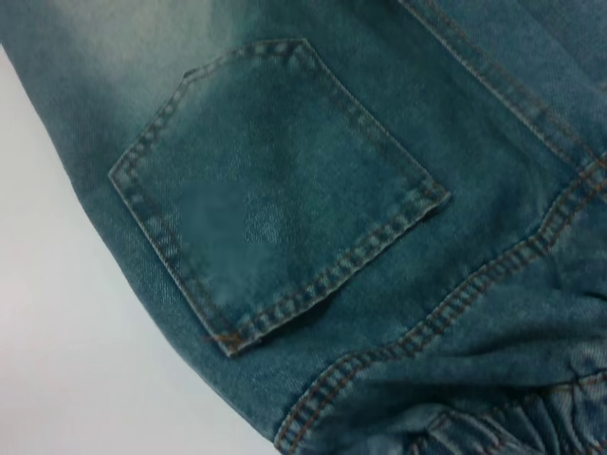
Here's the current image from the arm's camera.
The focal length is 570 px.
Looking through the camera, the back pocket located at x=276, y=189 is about 258 mm away.
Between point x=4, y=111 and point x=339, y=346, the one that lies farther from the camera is point x=4, y=111.
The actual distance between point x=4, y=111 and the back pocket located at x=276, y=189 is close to 159 mm.
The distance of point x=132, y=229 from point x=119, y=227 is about 7 mm.
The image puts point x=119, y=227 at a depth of 269 mm.
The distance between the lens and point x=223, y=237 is 255 mm.
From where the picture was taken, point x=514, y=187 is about 239 mm away.
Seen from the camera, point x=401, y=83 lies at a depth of 265 mm.
